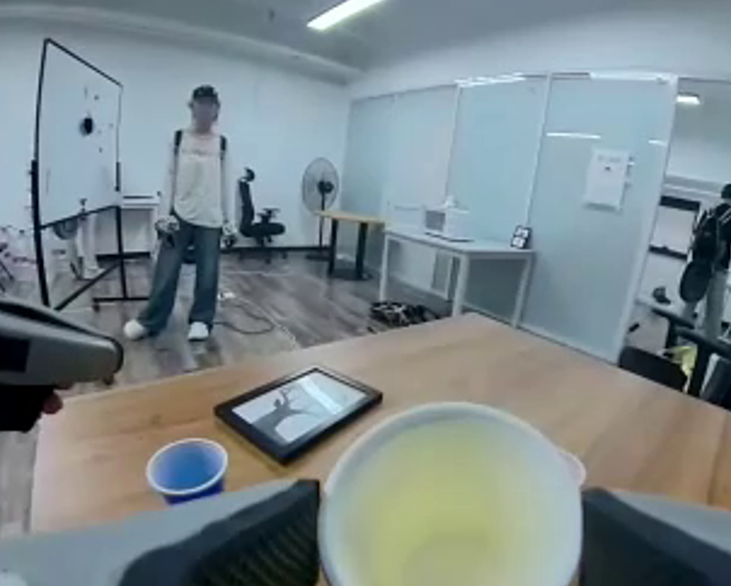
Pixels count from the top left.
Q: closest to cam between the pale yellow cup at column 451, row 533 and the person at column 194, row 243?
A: The pale yellow cup
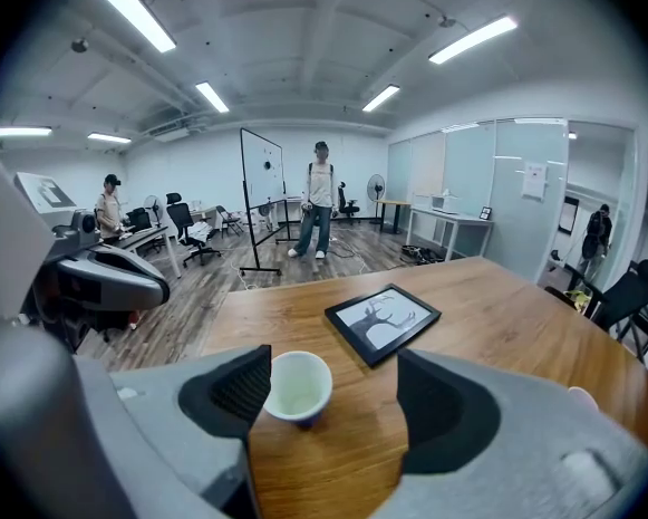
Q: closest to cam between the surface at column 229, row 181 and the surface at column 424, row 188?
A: The surface at column 424, row 188
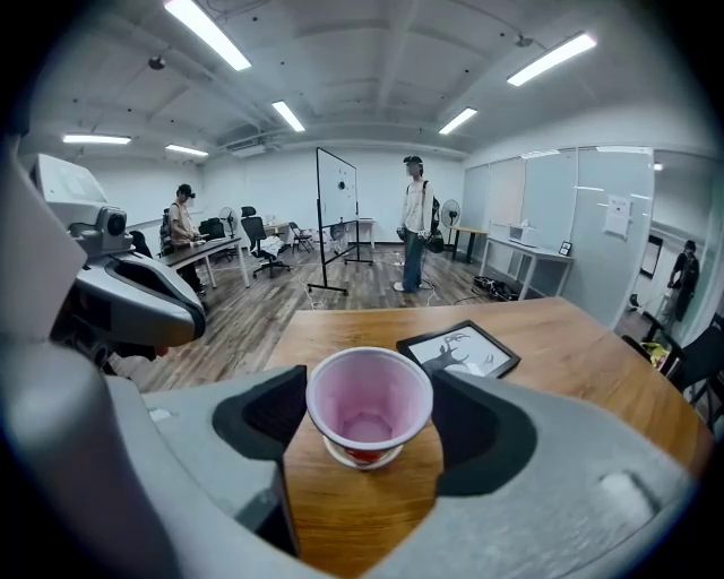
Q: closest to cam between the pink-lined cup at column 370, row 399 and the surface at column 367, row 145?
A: The pink-lined cup at column 370, row 399
